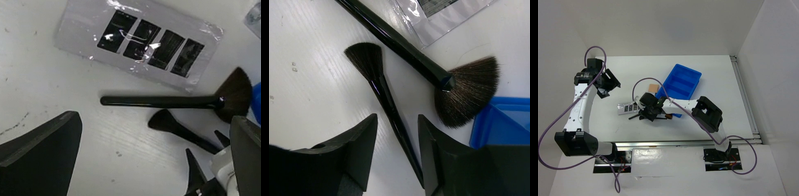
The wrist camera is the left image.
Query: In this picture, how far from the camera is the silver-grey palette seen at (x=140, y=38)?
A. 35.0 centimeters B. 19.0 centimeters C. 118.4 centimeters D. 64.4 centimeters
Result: A
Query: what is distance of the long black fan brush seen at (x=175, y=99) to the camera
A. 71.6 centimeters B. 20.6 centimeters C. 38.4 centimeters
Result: C
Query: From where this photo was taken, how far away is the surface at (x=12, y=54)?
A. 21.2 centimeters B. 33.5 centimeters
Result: B
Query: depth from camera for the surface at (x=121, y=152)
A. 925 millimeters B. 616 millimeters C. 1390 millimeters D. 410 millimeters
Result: D
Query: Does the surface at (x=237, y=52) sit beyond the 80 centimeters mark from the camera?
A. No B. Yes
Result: A
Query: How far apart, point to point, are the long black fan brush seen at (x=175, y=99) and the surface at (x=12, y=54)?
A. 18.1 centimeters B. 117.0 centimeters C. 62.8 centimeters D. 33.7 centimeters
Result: A
